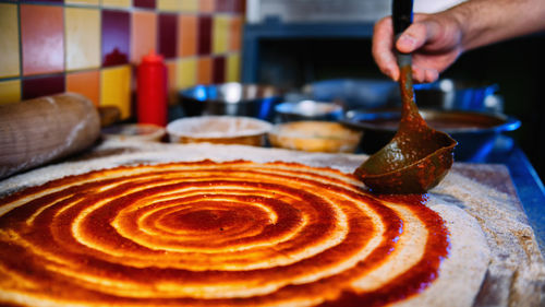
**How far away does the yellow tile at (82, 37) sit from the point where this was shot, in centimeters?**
About 139.2 cm from the camera.

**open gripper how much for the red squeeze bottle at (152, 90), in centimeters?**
Looks like 6.0 cm.

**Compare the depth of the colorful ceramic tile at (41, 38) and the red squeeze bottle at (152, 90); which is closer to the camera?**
the colorful ceramic tile

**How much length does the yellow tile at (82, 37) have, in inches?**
Roughly 4.3 in.

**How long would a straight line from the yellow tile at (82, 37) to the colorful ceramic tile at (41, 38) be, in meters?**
Around 0.116 m.

